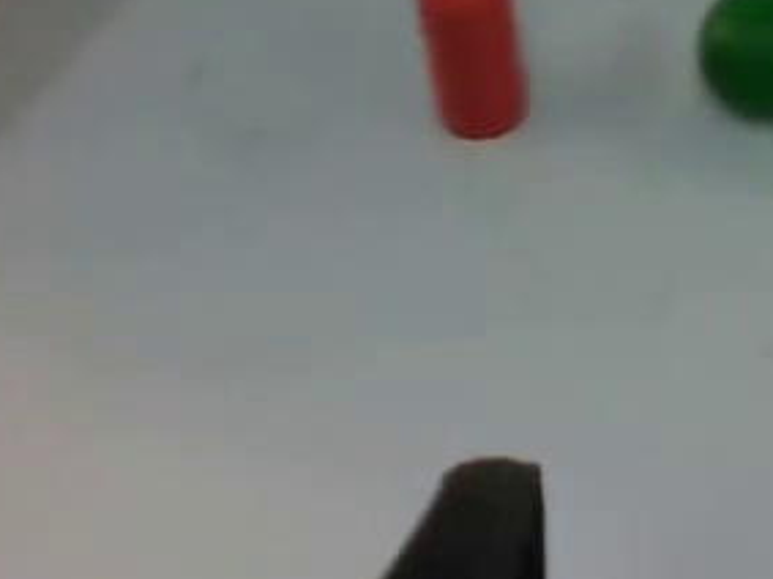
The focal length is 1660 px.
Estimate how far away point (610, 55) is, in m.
0.540
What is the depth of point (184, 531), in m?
0.435
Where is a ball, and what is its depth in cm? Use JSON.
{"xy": [768, 50], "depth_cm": 49.7}
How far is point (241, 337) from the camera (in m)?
0.474
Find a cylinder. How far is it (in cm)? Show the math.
Location: (471, 45)
Edge pixels: (425, 48), (519, 33)
Size in the image = √((519 - 425)² + (48 - 33)²) = 95 px
True size ≈ 2.8 cm
Depth = focal length × true size / size in the image = 1660 × 2.8 / 95 = 48.9 cm
